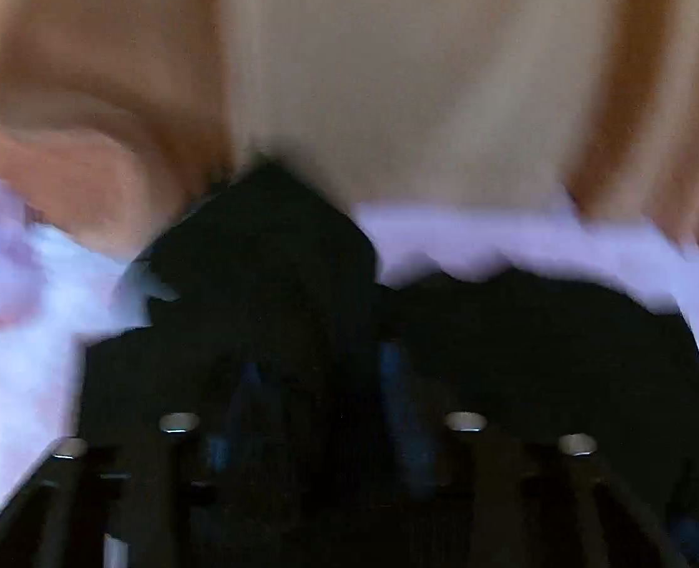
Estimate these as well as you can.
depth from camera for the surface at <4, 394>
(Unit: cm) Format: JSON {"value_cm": 19.7}
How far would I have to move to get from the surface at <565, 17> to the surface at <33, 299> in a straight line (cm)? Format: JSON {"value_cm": 46.7}
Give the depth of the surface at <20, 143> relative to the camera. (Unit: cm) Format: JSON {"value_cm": 18.4}
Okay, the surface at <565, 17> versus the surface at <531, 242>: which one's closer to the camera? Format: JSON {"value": "surface at <565, 17>"}
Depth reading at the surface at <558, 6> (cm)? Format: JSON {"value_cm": 17.5}
